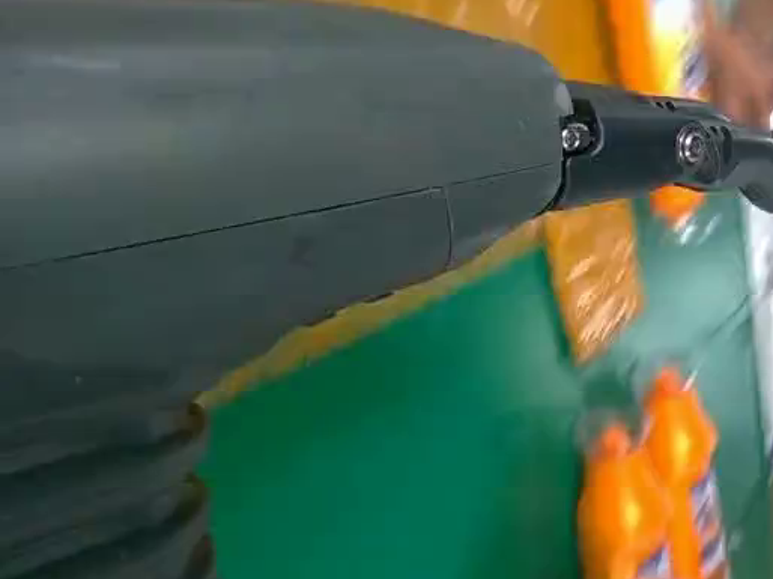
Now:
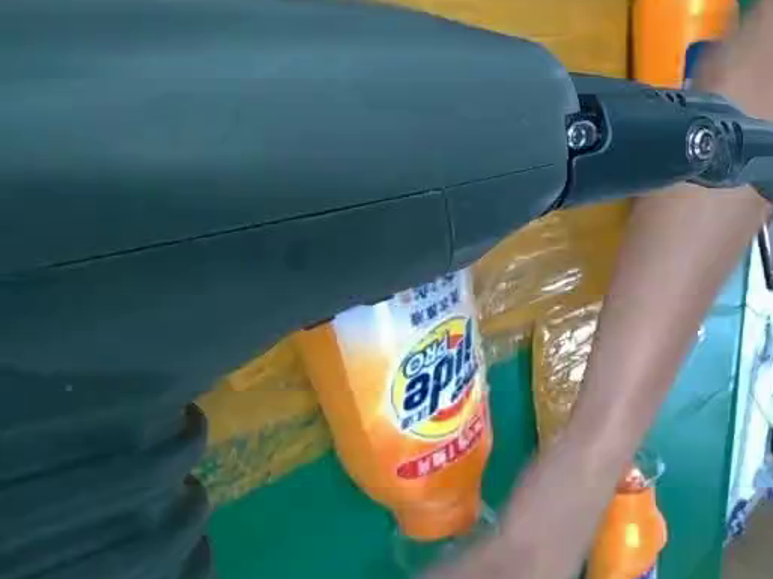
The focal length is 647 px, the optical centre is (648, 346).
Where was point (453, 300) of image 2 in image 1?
hidden
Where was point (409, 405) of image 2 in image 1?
hidden
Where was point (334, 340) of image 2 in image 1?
hidden
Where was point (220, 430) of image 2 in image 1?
hidden
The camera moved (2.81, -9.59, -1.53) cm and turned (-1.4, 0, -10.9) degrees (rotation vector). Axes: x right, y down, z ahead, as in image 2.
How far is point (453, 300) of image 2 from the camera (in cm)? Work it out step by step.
Same point in image 1: hidden, so can't triangulate
Depth by eye: about 30.7 cm
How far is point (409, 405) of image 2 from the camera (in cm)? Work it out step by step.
Same point in image 1: hidden, so can't triangulate
Depth by eye: about 30.0 cm
